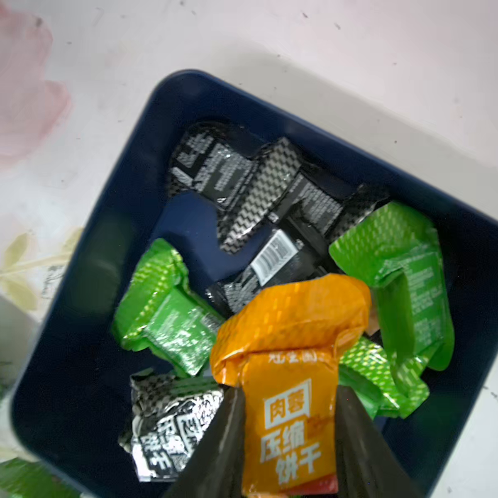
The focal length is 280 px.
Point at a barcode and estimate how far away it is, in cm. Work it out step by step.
Position in the image: (275, 255)
Edge pixels: (255, 272), (290, 238)
Size in the image = √((290 − 255)² + (272 − 238)²) = 49 px
Real size ≈ 2.6 cm
Distance from the camera = focal length × real size ÷ size in the image = 280 × 2.6 ÷ 49 = 14.9 cm
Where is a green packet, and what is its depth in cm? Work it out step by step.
Position in the image: (388, 251)
Edge pixels: (369, 215), (446, 367)
Size in the image = √((446 − 369)² + (367 − 215)²) = 170 px
Real size ≈ 8.1 cm
Distance from the camera = focal length × real size ÷ size in the image = 280 × 8.1 ÷ 170 = 13.3 cm
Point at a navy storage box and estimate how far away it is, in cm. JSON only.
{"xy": [70, 407], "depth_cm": 16.3}
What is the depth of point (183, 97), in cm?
14.2
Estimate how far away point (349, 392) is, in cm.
8.9
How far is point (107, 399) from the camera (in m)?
0.185
